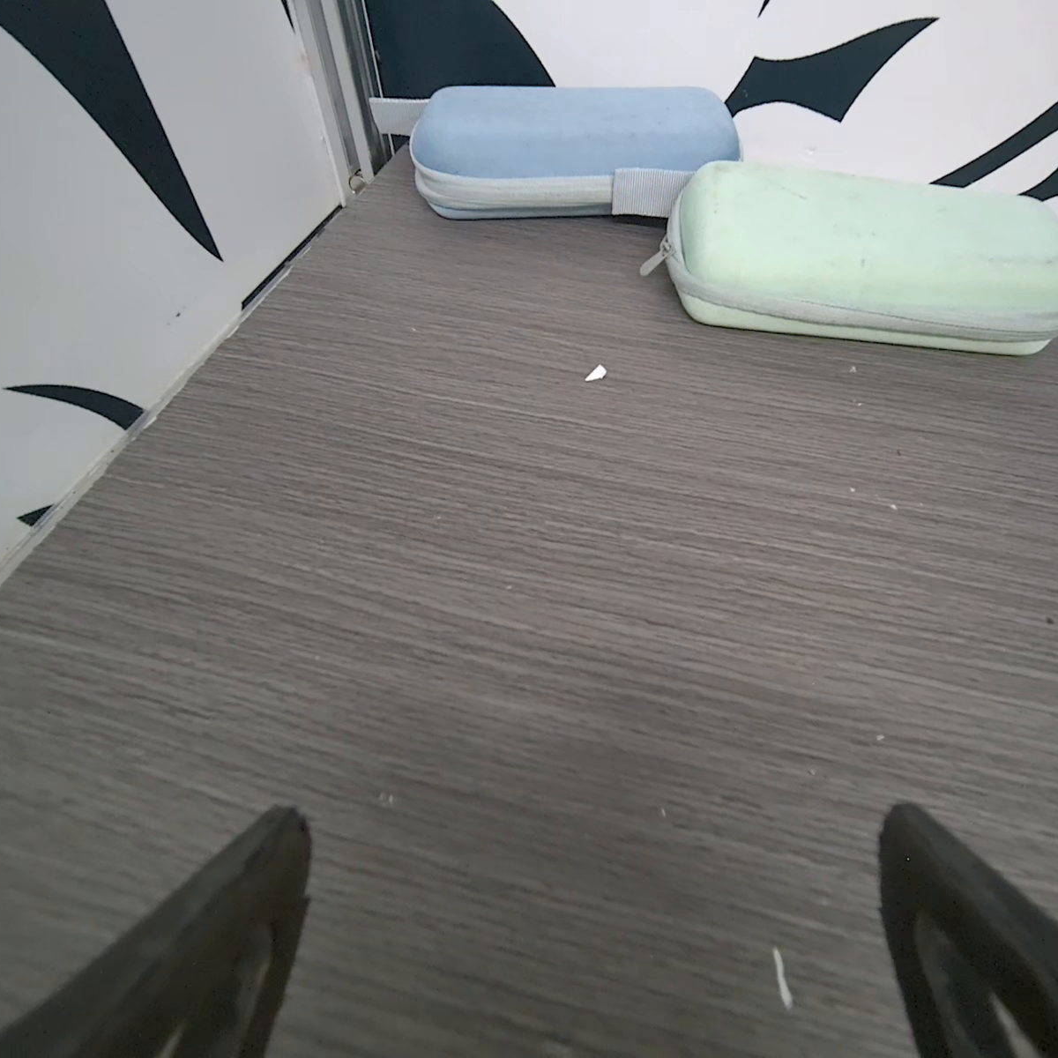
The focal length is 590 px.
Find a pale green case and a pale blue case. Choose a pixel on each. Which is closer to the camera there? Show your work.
Pale green case: at (797, 251), depth ≈ 24.8 cm
Pale blue case: at (515, 152), depth ≈ 30.8 cm
Comparison: 24.8 < 30.8
Closer: pale green case
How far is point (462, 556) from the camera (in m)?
0.199
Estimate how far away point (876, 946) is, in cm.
13.5
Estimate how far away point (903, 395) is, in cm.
25.5
